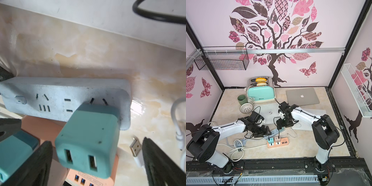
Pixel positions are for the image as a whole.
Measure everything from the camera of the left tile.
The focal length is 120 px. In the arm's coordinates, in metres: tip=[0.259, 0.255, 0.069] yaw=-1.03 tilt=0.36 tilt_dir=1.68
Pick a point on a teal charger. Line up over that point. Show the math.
Teal charger: at (86, 133)
Spot straight below the gripper: (97, 148)
Gap right in the image: about -0.006 m
Gap up in the image: about 0.017 m
Image right, in the arm's axes = (cos(yaw), sin(yaw)) = (cos(-1.03), sin(-1.03)) = (0.515, -0.857)
Image up, in the arm's axes = (-sin(yaw), cos(yaw)) = (0.857, 0.515)
Move = gap right * image right + gap up * image up = -0.006 * (0.515, -0.857) + 0.017 * (0.857, 0.515) = (0.011, 0.014) m
New position = tip + move = (0.259, 0.255) + (0.011, 0.014) = (0.270, 0.269) m
Length of the move = sqrt(0.011^2 + 0.014^2) = 0.018 m
Lined up to begin with (within 0.02 m)? 0.018 < 0.02, so yes
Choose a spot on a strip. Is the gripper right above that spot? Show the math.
Strip: at (59, 91)
Spot straight below the gripper: (97, 148)
Gap right in the image: about -0.053 m
Gap up in the image: about 0.027 m
Image right, in the arm's axes = (cos(yaw), sin(yaw)) = (cos(-1.03), sin(-1.03)) = (0.515, -0.857)
Image up, in the arm's axes = (-sin(yaw), cos(yaw)) = (0.857, 0.515)
Move = gap right * image right + gap up * image up = -0.053 * (0.515, -0.857) + 0.027 * (0.857, 0.515) = (-0.004, 0.059) m
New position = tip + move = (0.259, 0.255) + (-0.004, 0.059) = (0.255, 0.314) m
Length of the move = sqrt((-0.004)^2 + 0.059^2) = 0.059 m
Lined up (within 0.02 m)? 0.059 >= 0.02, so no
